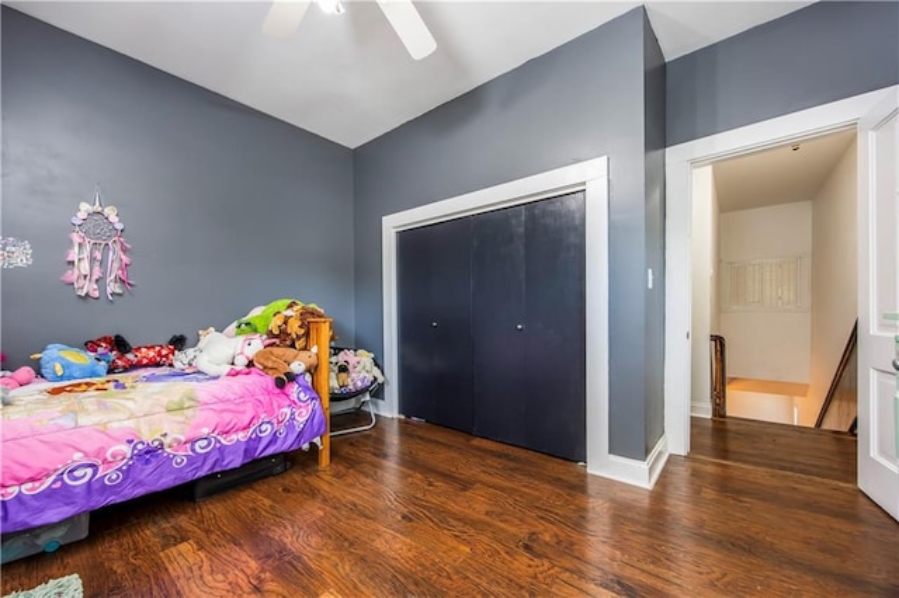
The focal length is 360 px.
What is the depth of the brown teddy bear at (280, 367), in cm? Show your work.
Edges: (251, 360), (317, 364)
Actual size ≈ 37.5 cm
Apparent size = √((317 − 251)² + (364 − 360)²) = 66 px
Depth = focal length × actual size / apparent size = 360 × 37.5 / 66 = 204.5 cm
